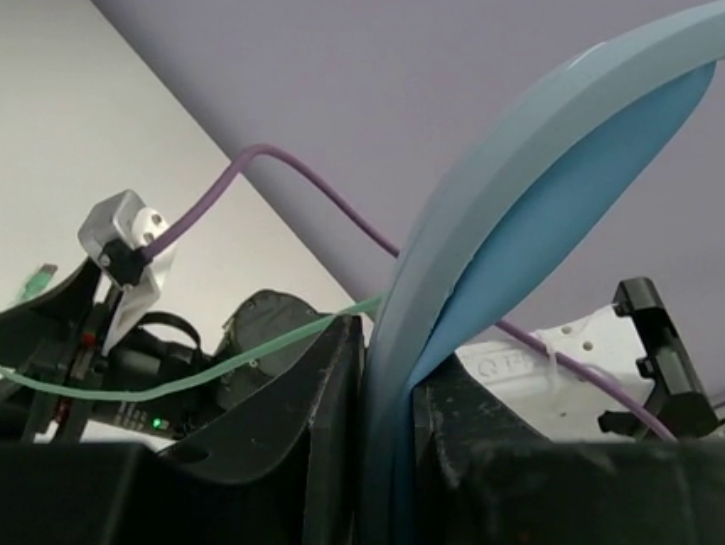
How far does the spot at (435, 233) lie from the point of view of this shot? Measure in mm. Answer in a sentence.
It's 107 millimeters away.

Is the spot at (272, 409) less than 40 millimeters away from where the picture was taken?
nope

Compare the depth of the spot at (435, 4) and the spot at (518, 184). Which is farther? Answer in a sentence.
The spot at (435, 4) is more distant.

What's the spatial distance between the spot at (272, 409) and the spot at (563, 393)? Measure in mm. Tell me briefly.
roughly 375 millimeters

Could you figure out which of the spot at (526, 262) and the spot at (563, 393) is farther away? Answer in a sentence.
It's the spot at (563, 393).

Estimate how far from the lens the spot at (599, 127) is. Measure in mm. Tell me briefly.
Approximately 104 millimeters.

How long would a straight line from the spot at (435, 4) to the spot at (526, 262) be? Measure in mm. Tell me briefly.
Approximately 692 millimeters.

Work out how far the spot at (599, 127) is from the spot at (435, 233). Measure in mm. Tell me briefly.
About 32 millimeters apart.

